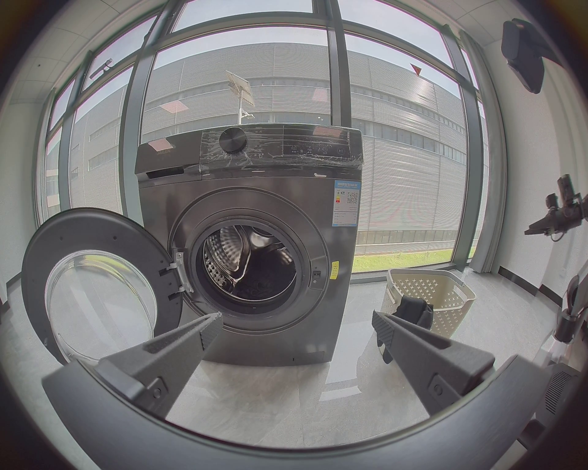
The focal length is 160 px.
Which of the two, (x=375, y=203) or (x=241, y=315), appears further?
(x=375, y=203)

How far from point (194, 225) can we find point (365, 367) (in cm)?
82.8

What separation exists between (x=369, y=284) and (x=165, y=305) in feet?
4.075

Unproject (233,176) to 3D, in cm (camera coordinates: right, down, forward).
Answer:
(-13.2, -13.0, 32.8)

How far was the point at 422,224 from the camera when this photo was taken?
1122 mm

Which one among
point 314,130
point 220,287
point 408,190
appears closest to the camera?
point 314,130

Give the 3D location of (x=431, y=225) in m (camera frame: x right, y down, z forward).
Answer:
(1.229, -0.082, 1.135)

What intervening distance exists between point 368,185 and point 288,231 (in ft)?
2.829

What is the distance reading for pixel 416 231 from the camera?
1147 mm

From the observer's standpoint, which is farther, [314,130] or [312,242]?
[312,242]

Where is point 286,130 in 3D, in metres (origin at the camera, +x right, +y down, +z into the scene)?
(-0.015, -0.228, 0.311)

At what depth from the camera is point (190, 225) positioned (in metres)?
0.362

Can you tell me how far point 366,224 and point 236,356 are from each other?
1.083 meters

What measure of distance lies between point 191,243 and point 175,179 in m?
0.169

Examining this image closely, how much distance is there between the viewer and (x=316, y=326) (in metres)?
0.475

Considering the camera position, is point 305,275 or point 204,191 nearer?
point 204,191

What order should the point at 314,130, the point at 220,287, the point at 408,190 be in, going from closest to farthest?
the point at 314,130 < the point at 220,287 < the point at 408,190

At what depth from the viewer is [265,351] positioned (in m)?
0.501

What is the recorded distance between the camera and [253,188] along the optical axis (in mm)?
342

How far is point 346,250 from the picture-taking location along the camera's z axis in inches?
15.80

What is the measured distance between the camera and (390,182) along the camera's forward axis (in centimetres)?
99.6

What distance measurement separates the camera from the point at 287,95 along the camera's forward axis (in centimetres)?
80.3

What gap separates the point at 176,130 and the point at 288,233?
1160mm
